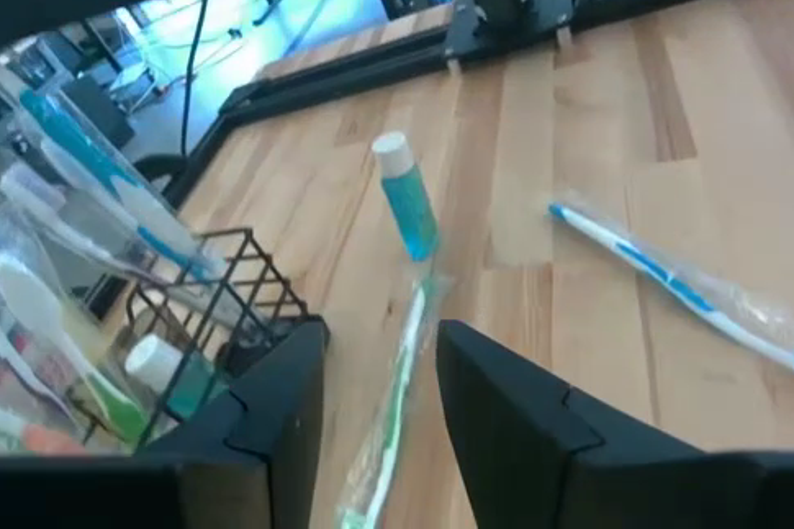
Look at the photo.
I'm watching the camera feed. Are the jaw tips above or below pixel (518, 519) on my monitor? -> above
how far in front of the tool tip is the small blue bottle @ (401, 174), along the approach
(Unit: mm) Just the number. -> 229
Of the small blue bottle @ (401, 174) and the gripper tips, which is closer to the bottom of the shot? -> the gripper tips
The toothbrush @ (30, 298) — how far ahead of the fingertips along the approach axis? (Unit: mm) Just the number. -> 66
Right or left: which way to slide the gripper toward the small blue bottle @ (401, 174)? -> right
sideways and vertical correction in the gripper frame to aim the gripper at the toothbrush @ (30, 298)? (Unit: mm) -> 115 to the left, 25 down
